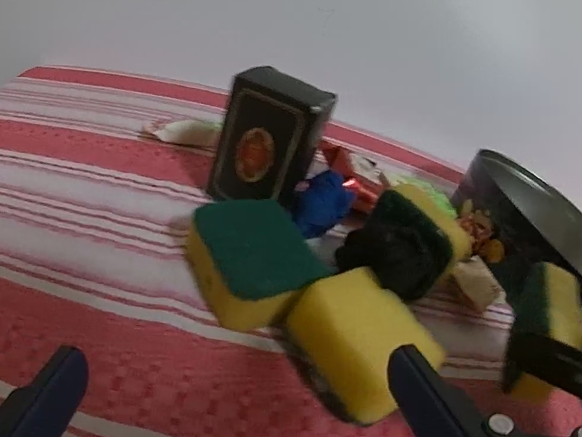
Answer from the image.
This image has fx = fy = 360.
<question>Is a rightward sweep from the image centre the one that risks meeting the red-striped cloth near (32, 228)?</question>
<answer>no</answer>
<question>If every pixel's x were replaced by width minus x, which side would the red-striped cloth near (32, 228) land on, right or left?</question>
<answer>right</answer>
